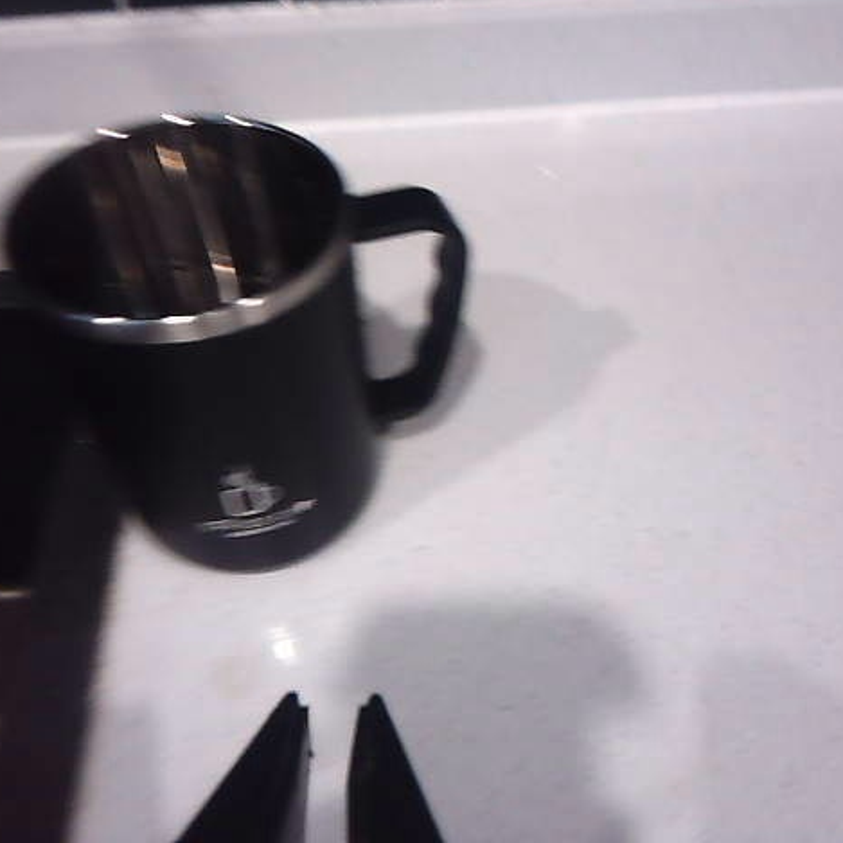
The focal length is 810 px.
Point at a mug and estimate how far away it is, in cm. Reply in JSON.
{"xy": [182, 245], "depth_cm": 24.6}
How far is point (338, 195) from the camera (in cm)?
20.4
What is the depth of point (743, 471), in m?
0.28
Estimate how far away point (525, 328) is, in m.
0.33
